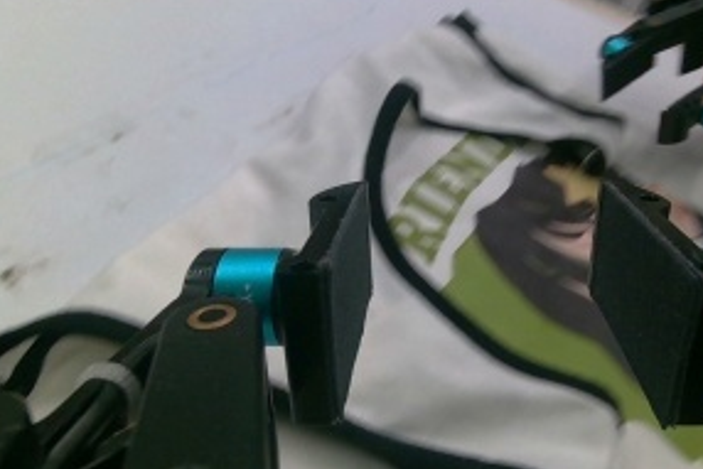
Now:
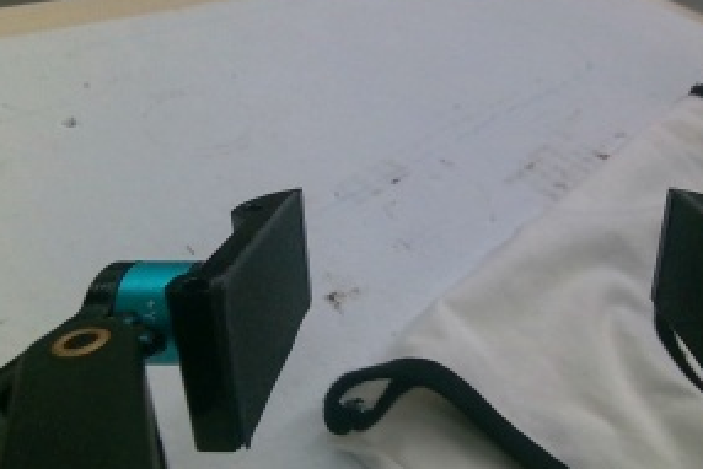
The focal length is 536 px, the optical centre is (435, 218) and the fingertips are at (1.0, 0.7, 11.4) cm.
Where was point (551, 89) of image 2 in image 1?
[325, 31]
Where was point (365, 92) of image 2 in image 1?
[93, 39]
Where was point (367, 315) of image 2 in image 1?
[54, 290]
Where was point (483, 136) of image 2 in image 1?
[236, 82]
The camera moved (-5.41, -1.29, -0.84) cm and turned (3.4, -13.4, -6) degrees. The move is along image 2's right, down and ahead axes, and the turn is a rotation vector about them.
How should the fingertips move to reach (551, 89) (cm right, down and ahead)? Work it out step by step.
In image 1: (325, 31)
Lens distortion: small
With the camera's turn undone = (325, 31) rotated by (-3.4, 13.4, 6) degrees = (470, 65)
Parallax in x = 470 − 551 = -81 px
Pixels from centre = 470 − 435 = 35 px
Depth = (focal length × move right − pixels from centre × move ahead) / parallax = (536 × (-5.41) − 35 × (-0.84)) / (-81) = (-2899.76 − (-29.4)) / (-81) = -2870.36 / (-81) = 35.4 cm
Right of the camera = (x − centre x) × depth / focal length = (551 − 435) × 35.4 / 536 = 7.7 cm
Down from the camera = (y − centre y) × depth / focal length = (89 − 218) × 35.4 / 536 = -8.5 cm
Offset = (right, down, depth) − fingertips = (7.7, -8.5, 35.4) − (1.0, 0.7, 11.4) = (6.7, -9.2, 24.0) cm
Between the fingers? no
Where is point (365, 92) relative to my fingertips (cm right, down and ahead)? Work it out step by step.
In image 1: (93, 39)
Lens distortion: small
With the camera's turn undone = (93, 39) rotated by (-3.4, 13.4, 6) degrees = (269, 66)
Parallax in x = 269 − 365 = -96 px
Pixels from centre = 269 − 435 = -166 px
Depth = (focal length × move right − pixels from centre × move ahead) / parallax = (536 × (-5.41) − (-166) × (-0.84)) / (-96) = (-2899.76 − 139.44) / (-96) = -3039.2 / (-96) = 31.7 cm
Right of the camera = (x − centre x) × depth / focal length = (365 − 435) × 31.7 / 536 = -4.1 cm
Down from the camera = (y − centre y) × depth / focal length = (92 − 218) × 31.7 / 536 = -7.5 cm
Offset = (right, down, depth) − fingertips = (-4.1, -7.5, 31.7) − (1.0, 0.7, 11.4) = (-5.1, -8.2, 20.3) cm
Between the fingers? no
